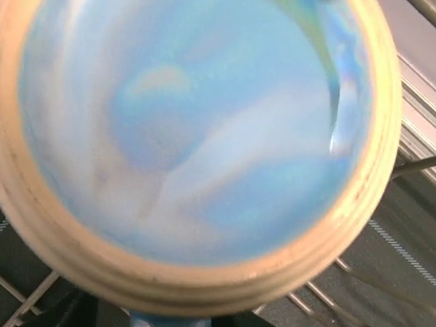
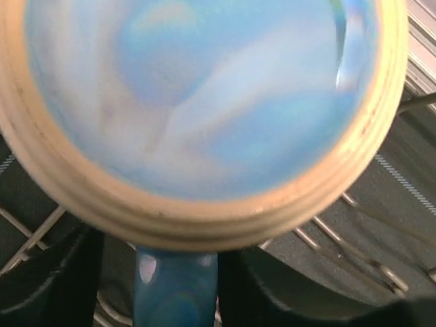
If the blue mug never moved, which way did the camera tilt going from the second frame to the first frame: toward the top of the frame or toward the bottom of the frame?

toward the top of the frame

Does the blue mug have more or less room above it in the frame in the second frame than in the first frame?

less

